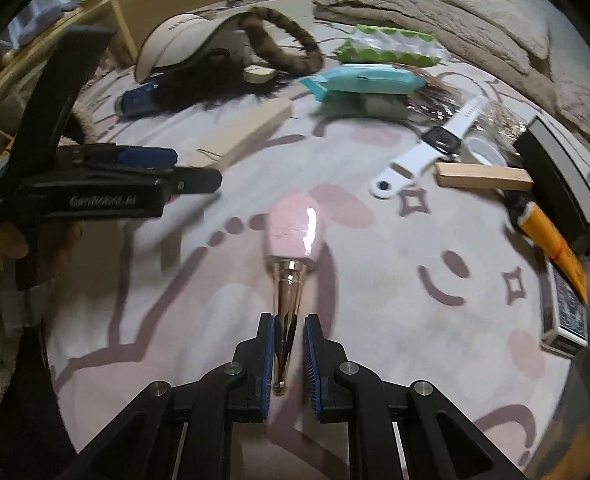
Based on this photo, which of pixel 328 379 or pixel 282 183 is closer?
pixel 328 379

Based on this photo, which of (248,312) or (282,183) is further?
(282,183)

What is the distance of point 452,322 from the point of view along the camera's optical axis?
0.355ft

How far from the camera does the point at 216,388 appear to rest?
6.1 cm

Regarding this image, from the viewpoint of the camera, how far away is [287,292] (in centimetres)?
11.9

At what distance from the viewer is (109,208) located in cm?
8.7

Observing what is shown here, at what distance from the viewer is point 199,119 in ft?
0.774

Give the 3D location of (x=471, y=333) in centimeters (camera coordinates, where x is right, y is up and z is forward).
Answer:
(9.9, -5.0, 10.3)

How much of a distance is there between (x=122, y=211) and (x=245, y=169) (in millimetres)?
103

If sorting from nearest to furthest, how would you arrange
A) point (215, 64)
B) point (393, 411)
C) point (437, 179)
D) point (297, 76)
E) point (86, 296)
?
point (393, 411) < point (86, 296) < point (437, 179) < point (215, 64) < point (297, 76)

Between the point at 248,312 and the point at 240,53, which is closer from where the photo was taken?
the point at 248,312

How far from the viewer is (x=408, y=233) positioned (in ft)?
0.462

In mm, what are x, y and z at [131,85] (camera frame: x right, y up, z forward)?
(-341, 341, 355)

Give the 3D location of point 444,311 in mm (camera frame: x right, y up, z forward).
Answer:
(83, -37, 113)

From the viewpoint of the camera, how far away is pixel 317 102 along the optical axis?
0.240 metres

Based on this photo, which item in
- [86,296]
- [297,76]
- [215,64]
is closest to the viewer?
[86,296]

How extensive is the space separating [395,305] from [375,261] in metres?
0.027

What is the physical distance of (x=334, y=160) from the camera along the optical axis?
178 millimetres

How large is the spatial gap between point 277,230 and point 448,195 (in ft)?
0.431

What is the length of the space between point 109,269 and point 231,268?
0.097 m

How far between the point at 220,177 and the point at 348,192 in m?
0.088

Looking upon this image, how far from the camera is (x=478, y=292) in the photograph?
0.380 feet

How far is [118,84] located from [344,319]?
0.655 meters
